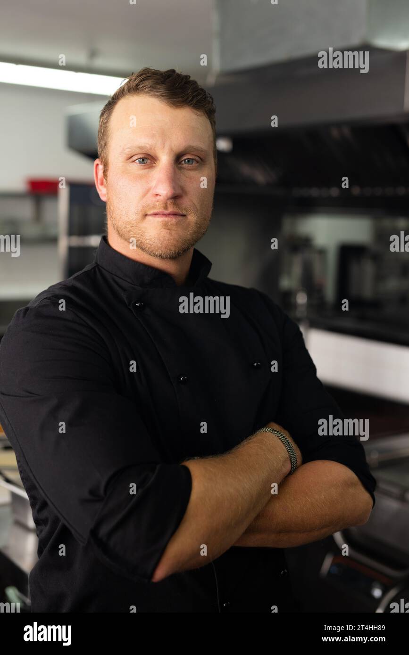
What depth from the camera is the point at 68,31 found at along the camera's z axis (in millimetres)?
4148

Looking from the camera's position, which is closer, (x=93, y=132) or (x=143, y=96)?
(x=143, y=96)

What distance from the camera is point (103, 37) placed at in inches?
167

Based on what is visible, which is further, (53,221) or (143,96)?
(53,221)

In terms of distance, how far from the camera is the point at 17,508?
1973mm

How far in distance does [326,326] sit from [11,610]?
6.28 feet

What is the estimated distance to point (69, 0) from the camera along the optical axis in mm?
3492

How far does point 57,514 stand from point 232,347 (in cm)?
41

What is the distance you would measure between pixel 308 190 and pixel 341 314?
0.62 m

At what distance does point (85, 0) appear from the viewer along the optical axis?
348cm

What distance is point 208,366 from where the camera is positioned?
111 centimetres

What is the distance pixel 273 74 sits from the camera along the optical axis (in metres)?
2.08

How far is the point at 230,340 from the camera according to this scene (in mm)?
1151

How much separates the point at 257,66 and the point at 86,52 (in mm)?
3049

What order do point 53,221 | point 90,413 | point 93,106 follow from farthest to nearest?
point 53,221, point 93,106, point 90,413

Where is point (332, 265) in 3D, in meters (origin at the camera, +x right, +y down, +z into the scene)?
(0.62, -0.30, 3.28)

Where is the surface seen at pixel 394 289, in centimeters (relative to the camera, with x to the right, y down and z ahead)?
(83, -17, 294)

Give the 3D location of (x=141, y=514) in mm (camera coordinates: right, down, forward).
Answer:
(-79, 234, 839)

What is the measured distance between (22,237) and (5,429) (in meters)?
4.95

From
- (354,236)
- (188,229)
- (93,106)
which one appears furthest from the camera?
(354,236)

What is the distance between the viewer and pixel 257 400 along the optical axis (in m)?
1.14

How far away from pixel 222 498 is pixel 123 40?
4.03 m

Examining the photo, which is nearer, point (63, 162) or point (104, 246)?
point (104, 246)
